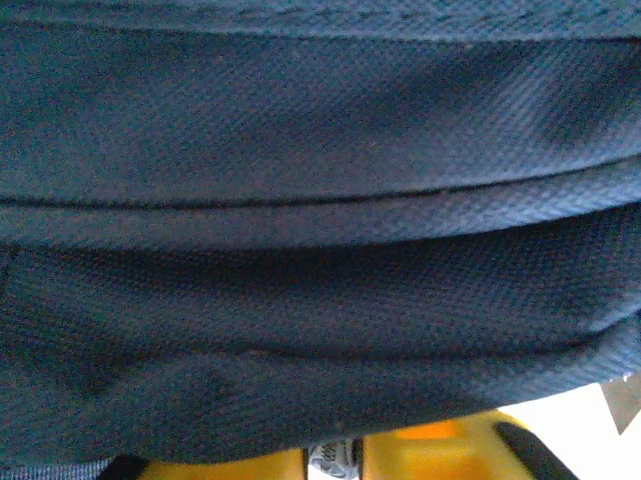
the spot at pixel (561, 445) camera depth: 30 cm
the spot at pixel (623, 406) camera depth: 32 cm
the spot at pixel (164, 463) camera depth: 5 cm
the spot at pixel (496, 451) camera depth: 6 cm
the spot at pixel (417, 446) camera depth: 6 cm
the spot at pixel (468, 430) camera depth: 6 cm
